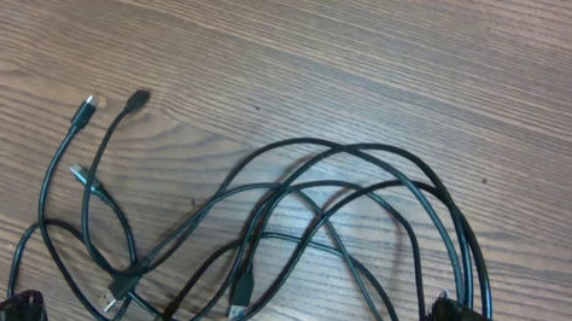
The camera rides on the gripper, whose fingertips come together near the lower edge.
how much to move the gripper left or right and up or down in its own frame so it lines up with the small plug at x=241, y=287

0.2 cm left; 15.2 cm down

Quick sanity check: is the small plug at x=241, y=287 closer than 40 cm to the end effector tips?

Yep

